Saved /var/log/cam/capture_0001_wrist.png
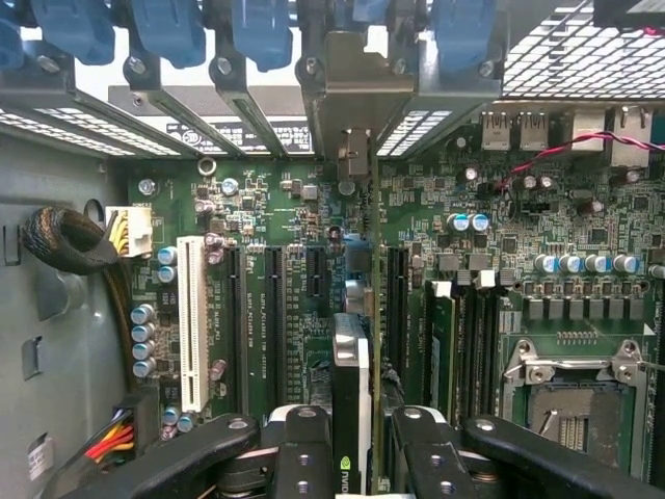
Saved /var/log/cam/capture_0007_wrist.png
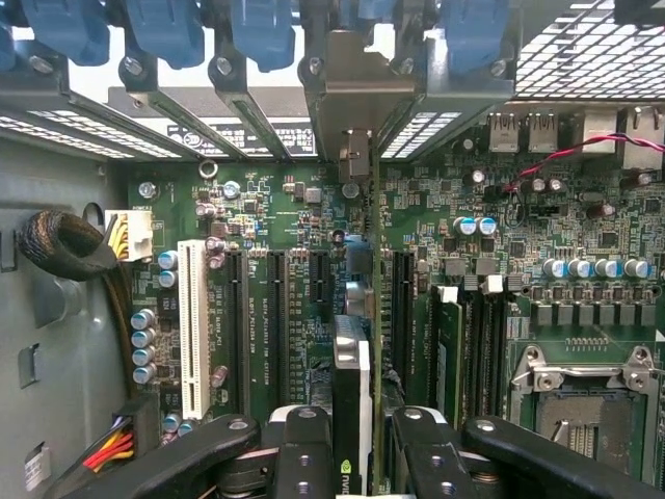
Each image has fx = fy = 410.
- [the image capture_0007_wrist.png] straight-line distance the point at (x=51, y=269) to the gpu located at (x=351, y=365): 0.110 metres
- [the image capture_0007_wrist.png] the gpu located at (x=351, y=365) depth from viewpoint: 0.121 metres
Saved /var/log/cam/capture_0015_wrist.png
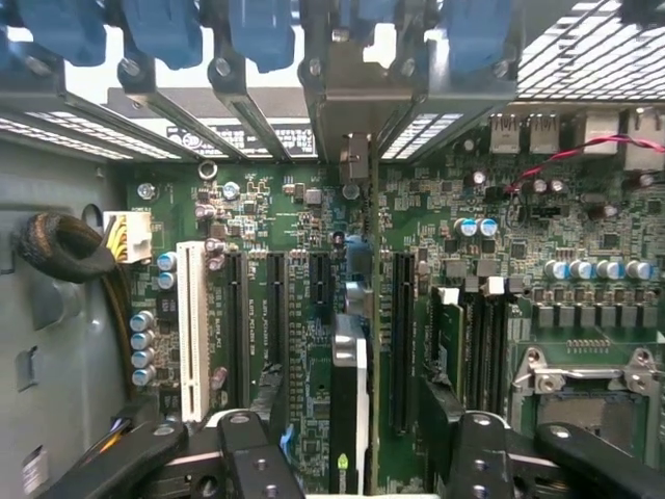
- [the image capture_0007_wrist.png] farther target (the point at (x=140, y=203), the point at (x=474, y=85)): the point at (x=140, y=203)
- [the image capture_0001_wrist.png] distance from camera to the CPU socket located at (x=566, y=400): 0.213 metres
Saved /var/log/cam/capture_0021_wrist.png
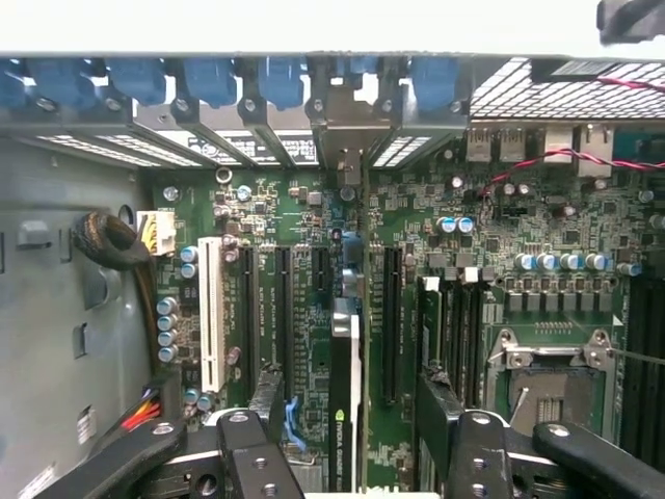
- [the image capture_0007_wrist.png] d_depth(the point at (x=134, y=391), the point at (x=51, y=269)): 0.063 metres
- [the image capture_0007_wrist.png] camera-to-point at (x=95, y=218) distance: 0.189 metres
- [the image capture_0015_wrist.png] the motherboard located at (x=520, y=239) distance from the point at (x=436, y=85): 0.134 metres
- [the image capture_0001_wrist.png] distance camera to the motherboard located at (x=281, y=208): 0.206 metres
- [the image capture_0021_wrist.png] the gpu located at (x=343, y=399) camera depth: 0.168 metres
